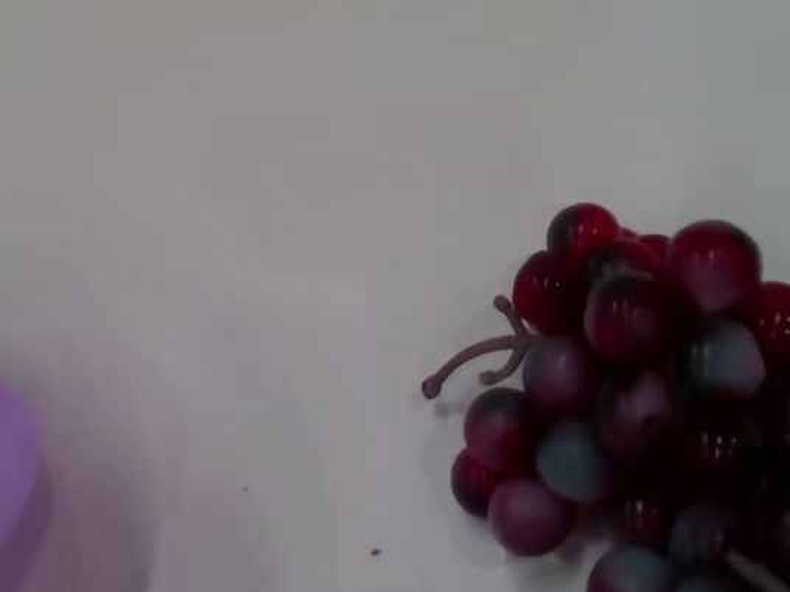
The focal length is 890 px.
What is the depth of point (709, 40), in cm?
28.9
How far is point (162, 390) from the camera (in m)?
0.247
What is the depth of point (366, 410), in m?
0.234
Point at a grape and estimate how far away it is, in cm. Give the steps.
Location: (528, 519)
Endpoints: (494, 494), (561, 544)
Size in pixels = √((561 − 494)² + (544 − 494)²) = 84 px
Actual size ≈ 1.8 cm
Distance from the camera = focal length × actual size ÷ size in pixels = 890 × 1.8 ÷ 84 = 19.1 cm
